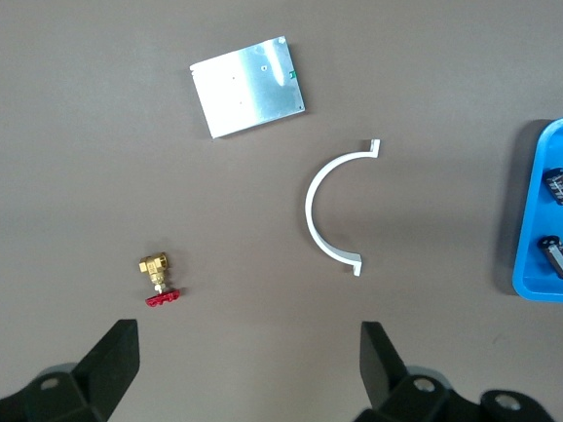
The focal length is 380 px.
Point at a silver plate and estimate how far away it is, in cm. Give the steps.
Location: (246, 87)
Opposite edges: (201, 101), (295, 73)
Span in the image = √((295 - 201)² + (101 - 73)²) = 98 px
Real span ≈ 12.9 cm
Depth = focal length · real span / span in the image = 380 · 12.9 / 98 = 50.0 cm
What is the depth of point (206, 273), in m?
0.59
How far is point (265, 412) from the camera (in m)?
0.63
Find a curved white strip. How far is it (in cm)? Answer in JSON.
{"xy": [346, 257], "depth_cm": 55.2}
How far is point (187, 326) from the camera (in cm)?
60.7
